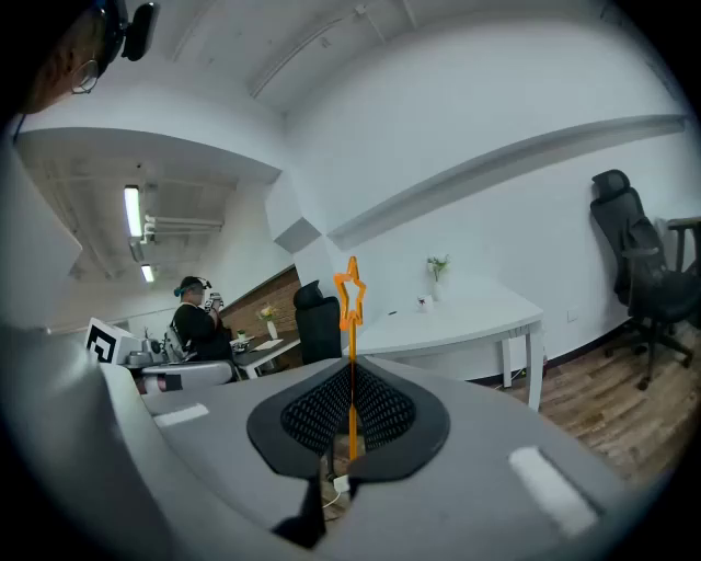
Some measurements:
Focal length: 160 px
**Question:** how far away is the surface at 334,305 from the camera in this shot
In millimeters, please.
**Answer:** About 1033mm.

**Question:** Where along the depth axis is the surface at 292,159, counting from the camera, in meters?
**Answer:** I'd estimate 1.339m.

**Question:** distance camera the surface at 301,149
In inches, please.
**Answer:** That's 50.3in.

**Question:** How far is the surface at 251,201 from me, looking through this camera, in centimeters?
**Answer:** 186.9cm from the camera.

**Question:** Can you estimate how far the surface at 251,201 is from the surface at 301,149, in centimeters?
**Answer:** ~106.0cm

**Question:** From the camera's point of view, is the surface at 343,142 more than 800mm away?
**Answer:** yes

